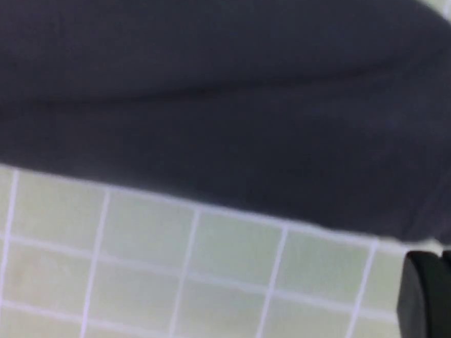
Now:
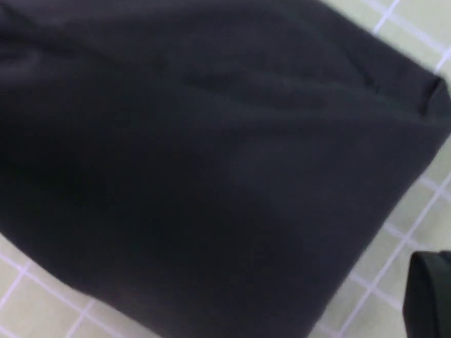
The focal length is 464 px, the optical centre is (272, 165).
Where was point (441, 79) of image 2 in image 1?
out of view
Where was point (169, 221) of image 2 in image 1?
out of view
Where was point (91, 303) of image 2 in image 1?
out of view
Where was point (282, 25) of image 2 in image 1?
out of view
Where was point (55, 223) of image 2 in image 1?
out of view
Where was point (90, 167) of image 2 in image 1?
out of view
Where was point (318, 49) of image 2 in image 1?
out of view
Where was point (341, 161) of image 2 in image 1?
out of view
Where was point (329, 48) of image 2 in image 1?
out of view
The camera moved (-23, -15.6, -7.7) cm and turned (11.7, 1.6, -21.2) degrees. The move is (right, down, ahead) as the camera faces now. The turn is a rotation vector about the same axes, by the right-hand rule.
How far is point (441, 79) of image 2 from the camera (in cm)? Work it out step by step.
In image 1: out of view, so can't triangulate
Depth ~ 31.1 cm
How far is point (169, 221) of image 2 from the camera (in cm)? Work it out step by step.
In image 1: out of view, so can't triangulate
Depth ~ 29.7 cm
